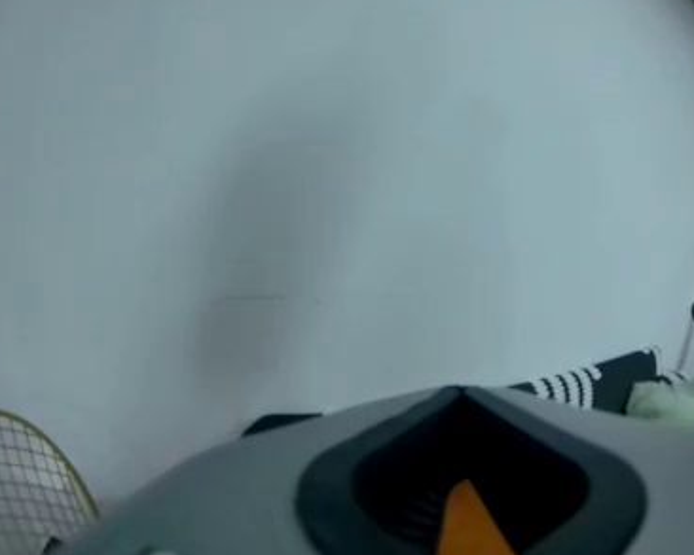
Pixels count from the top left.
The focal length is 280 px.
Compute the norm of the vector from pixel 421,222 to pixel 200,357. I need it in inches.
Answer: 23.3 inches
Of pixel 452,93 and pixel 529,205, which is a longer way from the camera?
Answer: Pixel 529,205
What's the camera-distance offset of pixel 573,334 beyond pixel 421,222? I need it in inches.
Answer: 5.7 inches
Pixel 236,341: less than 42 inches from camera? Write 1 for yes and 0 for no.
Answer: 1
Pixel 454,190 — depth? I need it in inches.
Answer: 24.4 inches
distance camera pixel 200,357
I need it in inches.
Answer: 26.0 inches
